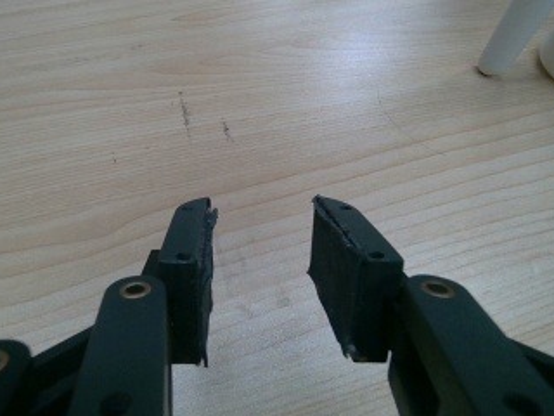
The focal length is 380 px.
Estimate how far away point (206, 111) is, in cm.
22.1
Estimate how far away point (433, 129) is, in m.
0.208
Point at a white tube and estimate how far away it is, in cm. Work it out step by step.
Position in the image: (513, 40)
Edge pixels: (501, 22), (527, 42)
Apparent size = √((527 − 501)² + (42 − 22)²) = 33 px
Physical size ≈ 1.8 cm
Distance = focal length × physical size ÷ apparent size = 380 × 1.8 ÷ 33 = 20.7 cm
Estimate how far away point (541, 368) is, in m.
0.061
